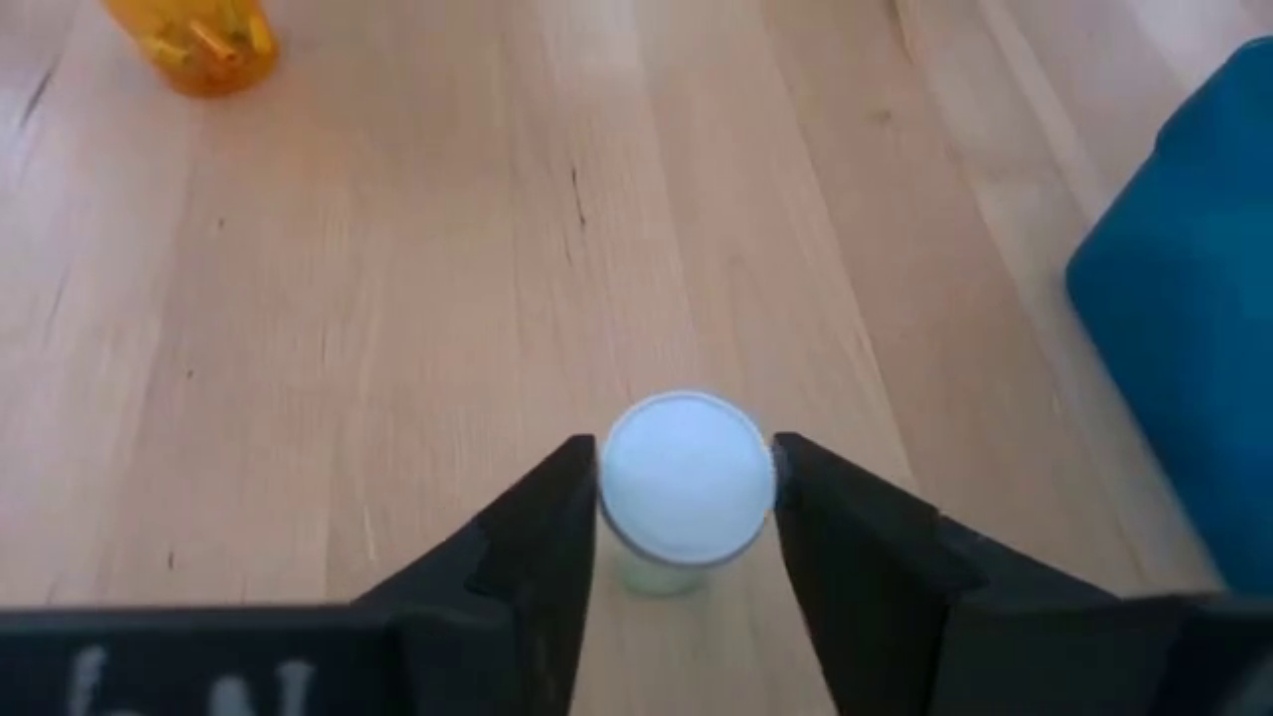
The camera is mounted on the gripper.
How wide must the gripper open to fit around the small pale greenish bottle @ (687, 488), in mm?
A grasp on the small pale greenish bottle @ (687, 488) requires a jaw opening of about 26 millimeters.
What's the depth to the small pale greenish bottle @ (687, 488), in mm?
Looking through the camera, the small pale greenish bottle @ (687, 488) is about 93 millimeters away.
